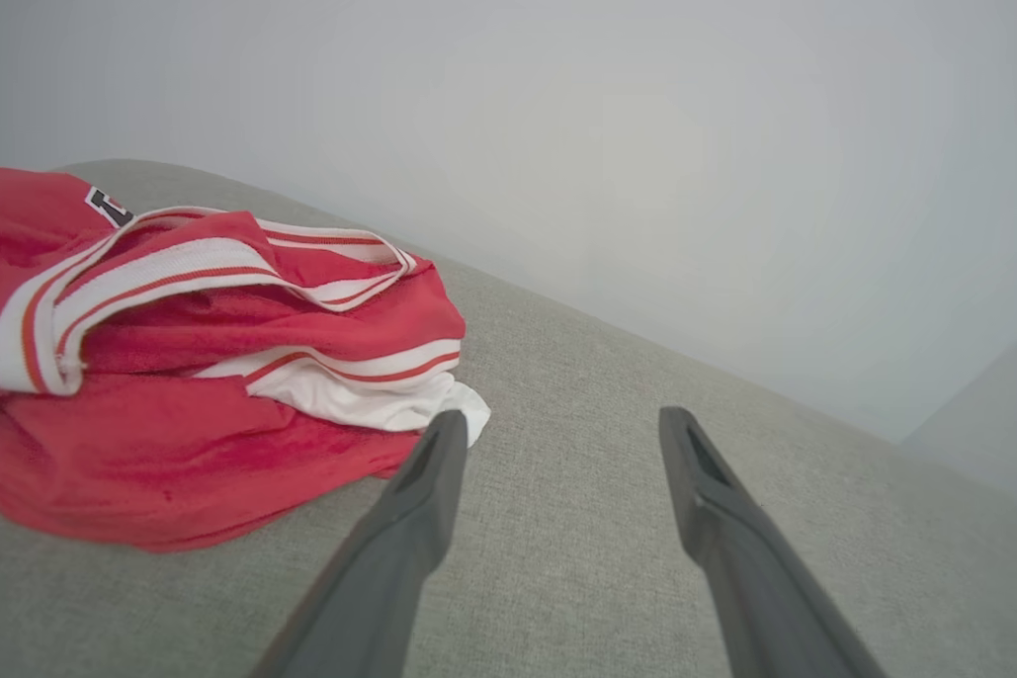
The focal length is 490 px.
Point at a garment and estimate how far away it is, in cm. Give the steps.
Location: (200, 354)
Opposite edges: (172, 549), (227, 212)
Size in the image = √((227 − 172)² + (549 − 212)²) = 341 px
True size ≈ 13.6 cm
Distance = focal length × true size ÷ size in the image = 490 × 13.6 ÷ 341 = 19.5 cm
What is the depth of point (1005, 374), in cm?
70.1
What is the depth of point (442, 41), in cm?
45.0
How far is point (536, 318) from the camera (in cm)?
39.4
